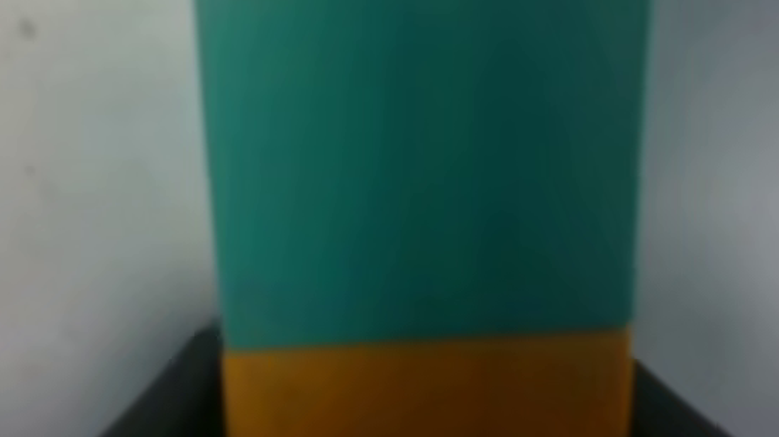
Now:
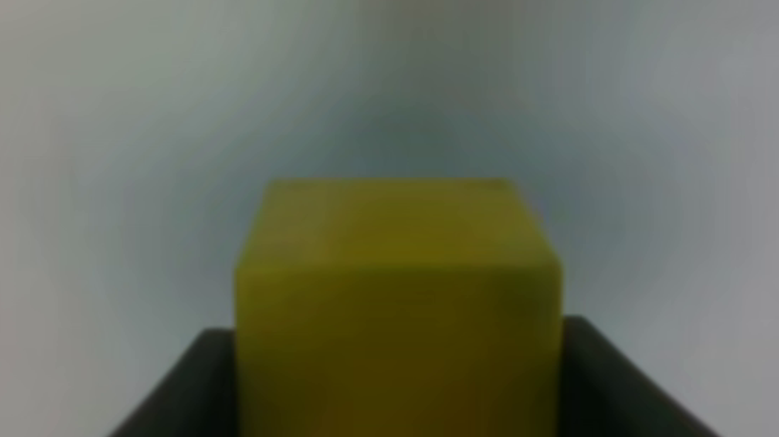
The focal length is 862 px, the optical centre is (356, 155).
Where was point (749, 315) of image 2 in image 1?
out of view
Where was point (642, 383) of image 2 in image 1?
on the gripper
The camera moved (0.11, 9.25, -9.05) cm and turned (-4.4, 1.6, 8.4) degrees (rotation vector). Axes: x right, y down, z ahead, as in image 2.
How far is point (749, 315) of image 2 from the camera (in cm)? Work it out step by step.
Match in image 1: out of view, so can't triangulate
Depth by eye ≈ 29.1 cm
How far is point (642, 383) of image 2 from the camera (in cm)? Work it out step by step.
Match in image 1: it moves with the camera, so can't triangulate
Depth by eye ≈ 12.2 cm
